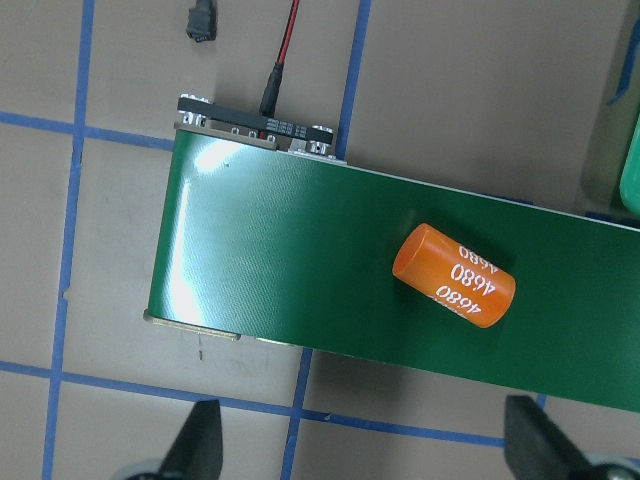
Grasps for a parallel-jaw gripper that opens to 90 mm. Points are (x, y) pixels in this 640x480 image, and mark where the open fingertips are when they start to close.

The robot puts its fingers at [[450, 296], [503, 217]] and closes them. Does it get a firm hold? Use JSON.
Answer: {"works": false, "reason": "finger_hits_object"}

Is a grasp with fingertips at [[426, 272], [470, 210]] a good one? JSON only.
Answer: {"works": false, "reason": "finger_hits_object"}

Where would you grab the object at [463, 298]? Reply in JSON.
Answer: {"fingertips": [[427, 310], [474, 236]]}

